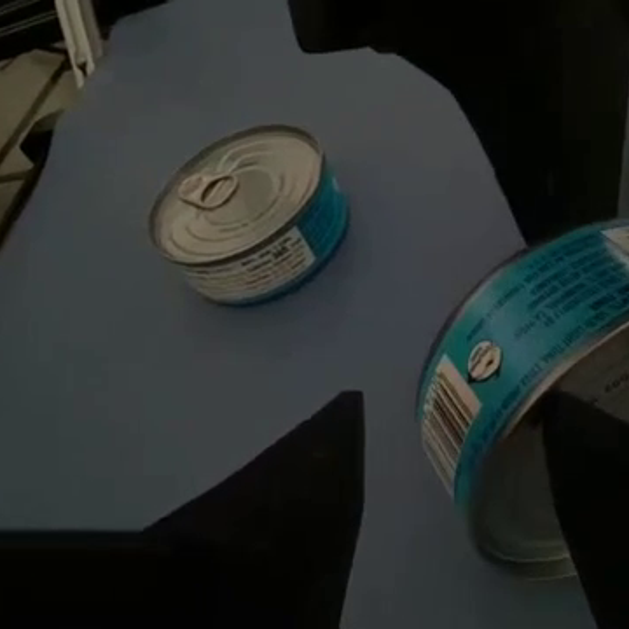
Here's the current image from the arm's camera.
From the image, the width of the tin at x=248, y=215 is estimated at 7.8cm.
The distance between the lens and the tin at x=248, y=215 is 23.9cm.
